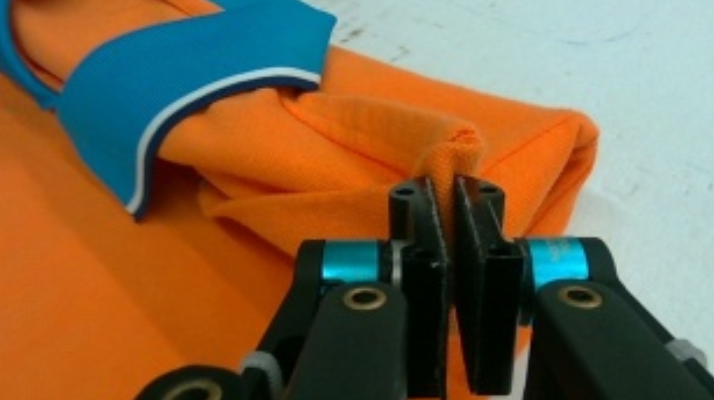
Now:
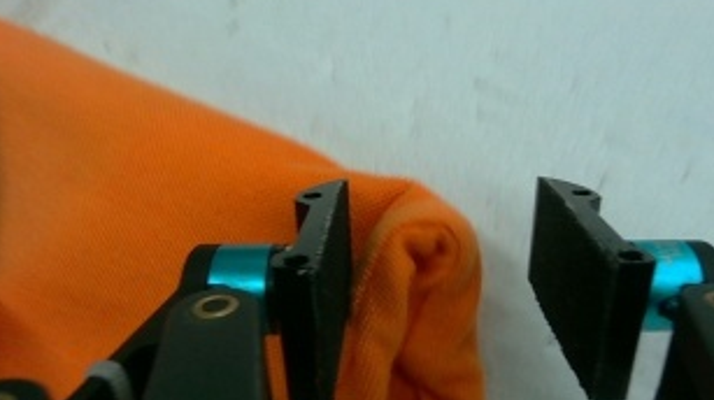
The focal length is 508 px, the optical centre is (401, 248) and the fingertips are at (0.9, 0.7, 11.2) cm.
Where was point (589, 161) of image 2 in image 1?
[627, 177]
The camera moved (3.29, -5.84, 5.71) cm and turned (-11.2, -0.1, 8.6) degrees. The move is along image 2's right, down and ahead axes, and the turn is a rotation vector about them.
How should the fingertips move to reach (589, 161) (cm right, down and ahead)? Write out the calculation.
Same point in image 1: (627, 177)
Lens distortion: small
With the camera's turn undone = (627, 177) rotated by (11.2, 0.1, -8.6) degrees = (619, 36)
Parallax in y = 36 - 161 = -125 px
Pixels from centre = 36 - 248 = -212 px
Depth = (focal length · move down - pixels from centre · move ahead) / parallax = (508 · (-5.84) - (-212) · 5.71) / (-125) = (-2966.72 - (-1210.52)) / (-125) = -1756.2 / (-125) = 14.0 cm
Right of the camera = (x - centre x) · depth / focal length = (589 - 401) · 14.0 / 508 = 5.2 cm
Down from the camera = (y - centre y) · depth / focal length = (161 - 248) · 14.0 / 508 = -2.4 cm
From the fingertips = (right, down, depth) - fingertips = (5.2, -2.4, 14.0) - (0.9, 0.7, 11.2) = (4.3, -3.1, 2.8) cm
Would the fingertips close on that exact spot? no
